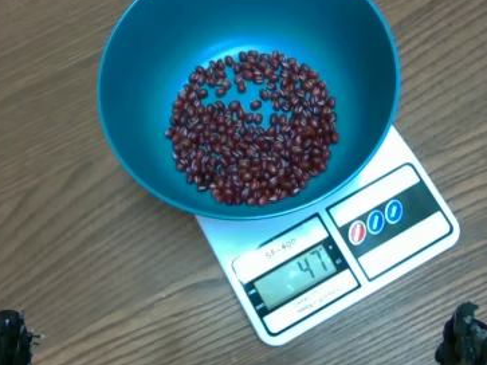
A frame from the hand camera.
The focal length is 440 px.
Q1. Left or right of the gripper: the white scale at x=307, y=261?
A1. right

Q2. Left or right of the gripper: the blue bowl at x=262, y=0?
A2. right

Q3. Does the hand have to go higher or lower in its camera image to point at the blue bowl at x=262, y=0?
A3. up

Q4. If the gripper moves 70 mm in the direction it points, is it still short of the white scale at x=307, y=261, or not?
A4. yes

Q5. How much does the wrist need to advance for the fingertips to be even with the blue bowl at x=262, y=0? [mm]
A5. 244 mm

